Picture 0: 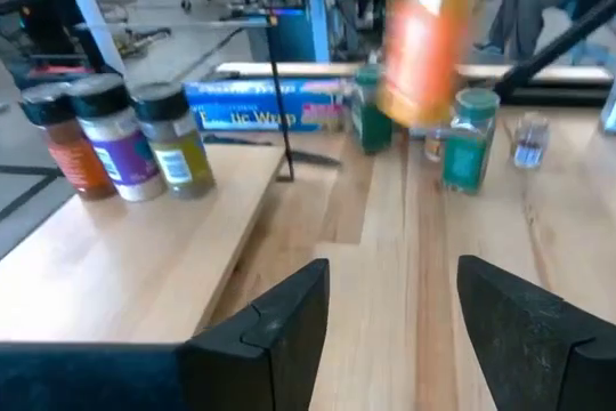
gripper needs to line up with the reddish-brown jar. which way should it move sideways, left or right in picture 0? left
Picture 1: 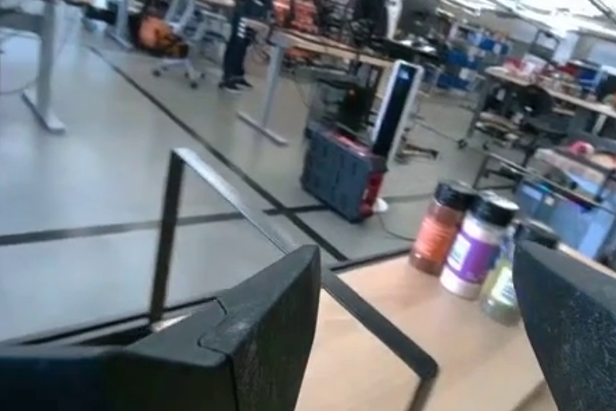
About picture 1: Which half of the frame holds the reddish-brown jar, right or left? right
